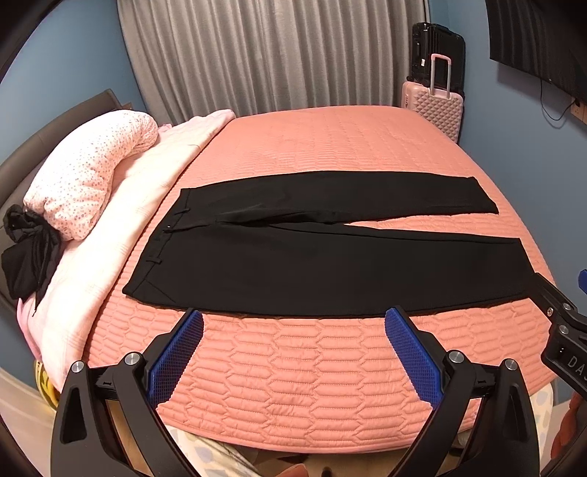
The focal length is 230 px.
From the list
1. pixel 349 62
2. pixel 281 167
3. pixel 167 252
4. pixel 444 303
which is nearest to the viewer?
pixel 444 303

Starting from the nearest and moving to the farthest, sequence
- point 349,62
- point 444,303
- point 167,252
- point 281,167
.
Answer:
point 444,303
point 167,252
point 281,167
point 349,62

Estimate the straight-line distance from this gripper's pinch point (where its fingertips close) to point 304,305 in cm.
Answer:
24.0

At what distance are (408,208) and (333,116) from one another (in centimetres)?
74.6

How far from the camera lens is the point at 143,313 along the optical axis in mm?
380

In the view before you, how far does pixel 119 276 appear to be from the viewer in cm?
45.8

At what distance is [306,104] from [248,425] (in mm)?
1823

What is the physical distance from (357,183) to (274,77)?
133.0cm

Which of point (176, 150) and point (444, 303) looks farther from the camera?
point (176, 150)

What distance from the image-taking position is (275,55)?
3.922ft

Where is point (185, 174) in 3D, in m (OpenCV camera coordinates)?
(-0.411, -0.271, 0.756)

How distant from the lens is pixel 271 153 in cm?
75.6

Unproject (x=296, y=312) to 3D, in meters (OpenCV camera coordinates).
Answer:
(0.001, 0.104, 0.355)

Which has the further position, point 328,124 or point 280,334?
point 328,124

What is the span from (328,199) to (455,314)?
0.371 metres

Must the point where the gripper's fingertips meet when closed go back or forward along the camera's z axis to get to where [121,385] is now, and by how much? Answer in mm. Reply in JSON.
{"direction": "back", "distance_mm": 80}

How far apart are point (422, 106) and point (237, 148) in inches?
47.77

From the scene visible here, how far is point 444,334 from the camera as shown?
0.957 ft

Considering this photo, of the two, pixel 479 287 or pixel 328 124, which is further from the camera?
pixel 328 124

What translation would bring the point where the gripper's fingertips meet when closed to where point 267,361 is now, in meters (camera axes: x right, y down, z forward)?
(-0.042, 0.135, 0.178)

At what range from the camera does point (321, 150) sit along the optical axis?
72.8 centimetres

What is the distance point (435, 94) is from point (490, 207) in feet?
3.690

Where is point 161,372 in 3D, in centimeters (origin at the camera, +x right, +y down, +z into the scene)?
(-5.1, 4.7, 6.6)

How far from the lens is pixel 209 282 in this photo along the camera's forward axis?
412mm

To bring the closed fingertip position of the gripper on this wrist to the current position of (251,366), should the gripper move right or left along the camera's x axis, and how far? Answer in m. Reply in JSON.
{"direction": "left", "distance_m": 0.065}

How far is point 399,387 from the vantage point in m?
0.255

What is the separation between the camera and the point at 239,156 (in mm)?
781
